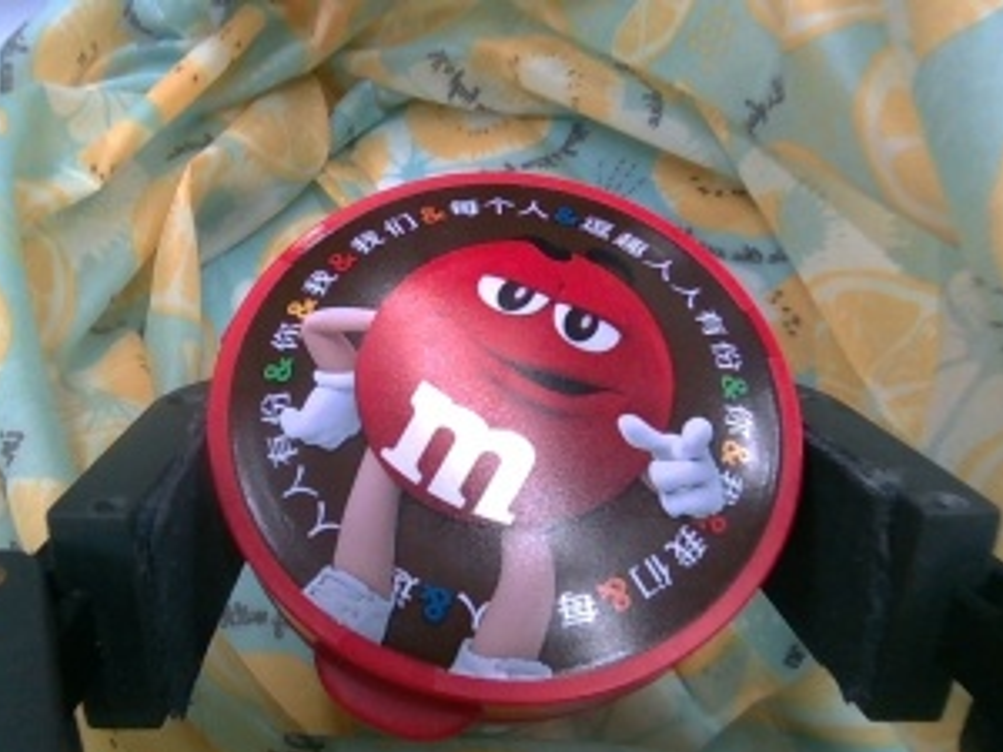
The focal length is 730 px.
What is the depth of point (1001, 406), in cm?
10.8
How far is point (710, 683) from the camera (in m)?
0.140
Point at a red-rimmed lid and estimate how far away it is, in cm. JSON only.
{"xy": [503, 432], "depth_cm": 7.9}
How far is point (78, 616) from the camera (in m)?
0.067
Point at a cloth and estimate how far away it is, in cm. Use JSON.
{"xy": [874, 142], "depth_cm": 11.9}
